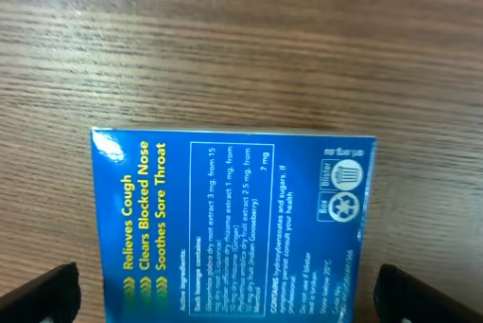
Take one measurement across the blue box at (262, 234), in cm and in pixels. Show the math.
Real span ≈ 7.8 cm
Edges: (99, 234), (361, 234)
Apparent span = 361 - 99 = 262 px
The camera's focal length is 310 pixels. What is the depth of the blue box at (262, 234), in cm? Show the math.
Distance = focal length * real span / apparent span = 310 * 7.8 / 262 = 9.2 cm
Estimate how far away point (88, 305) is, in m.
0.133
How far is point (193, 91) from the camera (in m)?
0.115
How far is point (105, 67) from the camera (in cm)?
11.4
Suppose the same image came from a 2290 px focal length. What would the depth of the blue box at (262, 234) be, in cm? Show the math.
Distance = focal length * real span / apparent span = 2290 * 7.8 / 262 = 68.2 cm
